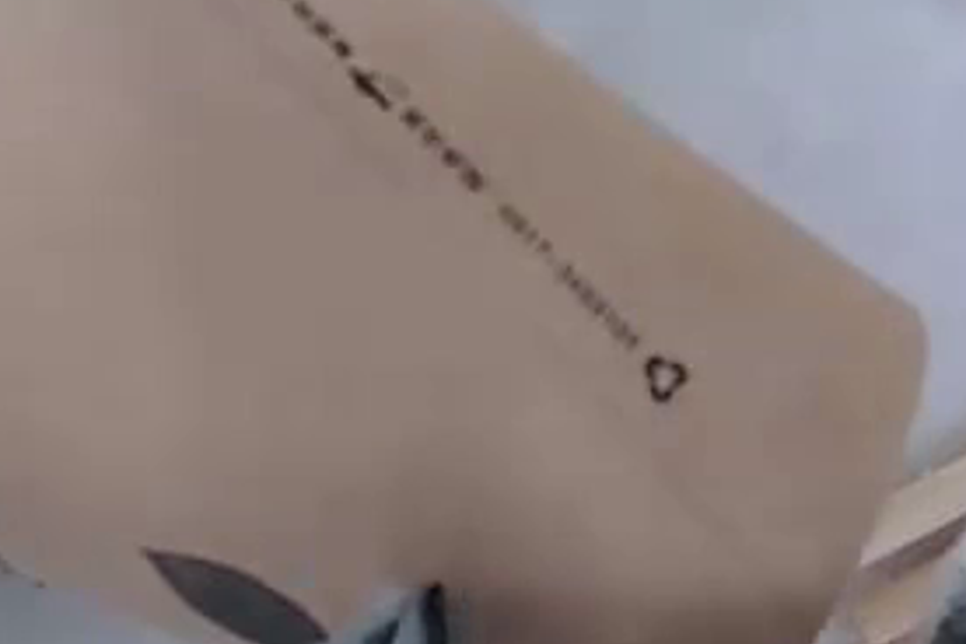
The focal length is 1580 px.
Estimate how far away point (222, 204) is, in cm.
11.3
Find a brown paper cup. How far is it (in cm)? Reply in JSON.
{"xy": [138, 239], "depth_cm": 11.3}
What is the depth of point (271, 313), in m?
0.12
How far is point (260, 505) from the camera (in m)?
0.12
